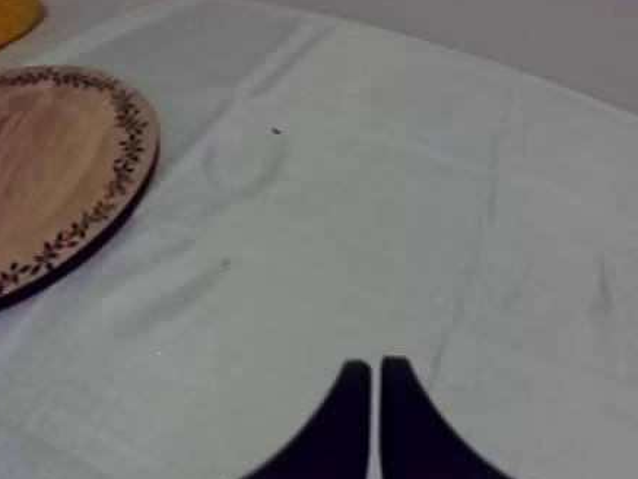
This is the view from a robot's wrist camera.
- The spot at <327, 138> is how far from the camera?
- 43.7 centimeters
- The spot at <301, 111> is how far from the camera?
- 45.5 centimeters
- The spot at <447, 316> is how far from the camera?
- 32.8 centimeters
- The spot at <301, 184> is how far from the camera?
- 39.5 centimeters
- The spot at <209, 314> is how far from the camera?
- 31.0 centimeters
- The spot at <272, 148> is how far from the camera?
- 41.9 centimeters
